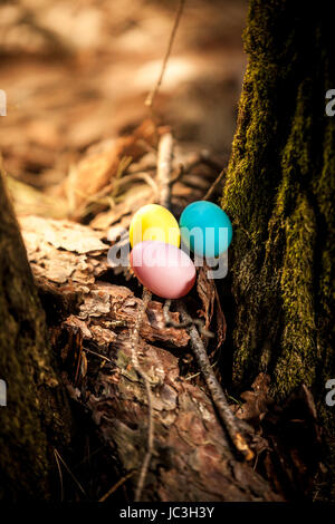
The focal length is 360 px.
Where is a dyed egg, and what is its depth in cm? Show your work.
Pixel: (163, 269)
Edge pixels: (133, 249), (191, 288)
Size in the image = sqrt((191 - 133)^2 + (288 - 249)^2) = 70 px
Real size ≈ 5.5 cm
Depth = focal length * real size / size in the image = 360 * 5.5 / 70 = 28.3 cm
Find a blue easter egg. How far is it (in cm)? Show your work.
Pixel: (206, 229)
Edge pixels: (190, 204), (220, 253)
Size in the image = sqrt((220 - 190)^2 + (253 - 204)^2) = 57 px
Real size ≈ 4.7 cm
Depth = focal length * real size / size in the image = 360 * 4.7 / 57 = 29.7 cm
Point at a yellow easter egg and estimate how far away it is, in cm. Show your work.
Pixel: (154, 225)
Edge pixels: (131, 223), (179, 230)
Size in the image = sqrt((179 - 131)^2 + (230 - 223)^2) = 49 px
Real size ≈ 4.2 cm
Depth = focal length * real size / size in the image = 360 * 4.2 / 49 = 30.9 cm
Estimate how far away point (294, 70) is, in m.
0.221
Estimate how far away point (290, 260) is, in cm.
24.6
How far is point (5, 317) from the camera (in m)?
0.189
